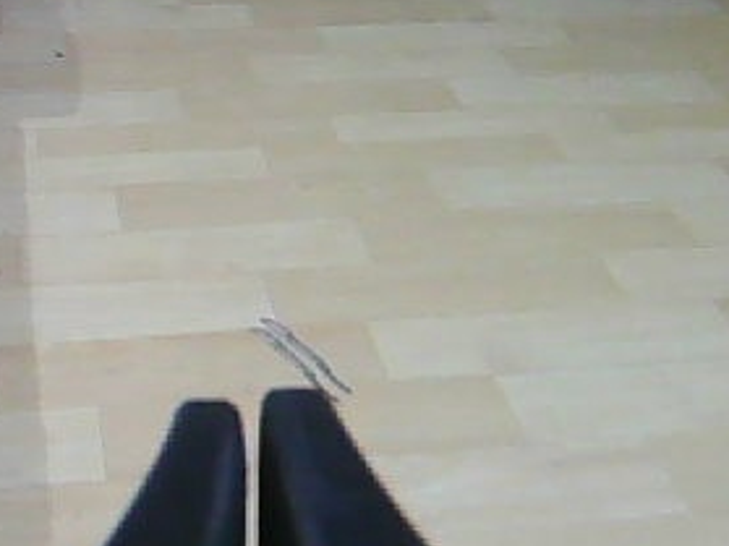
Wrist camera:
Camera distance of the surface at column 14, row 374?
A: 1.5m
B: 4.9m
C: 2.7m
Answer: A
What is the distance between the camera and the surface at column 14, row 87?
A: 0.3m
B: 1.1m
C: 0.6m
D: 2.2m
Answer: D
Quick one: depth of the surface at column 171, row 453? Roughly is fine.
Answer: 0.1m
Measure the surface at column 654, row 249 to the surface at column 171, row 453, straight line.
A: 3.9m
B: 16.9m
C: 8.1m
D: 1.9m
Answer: D
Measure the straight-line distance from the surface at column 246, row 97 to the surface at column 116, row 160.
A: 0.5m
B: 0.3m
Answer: B
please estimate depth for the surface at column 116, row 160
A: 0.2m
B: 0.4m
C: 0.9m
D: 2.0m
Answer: D
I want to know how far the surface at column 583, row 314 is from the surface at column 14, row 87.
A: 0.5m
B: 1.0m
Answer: B
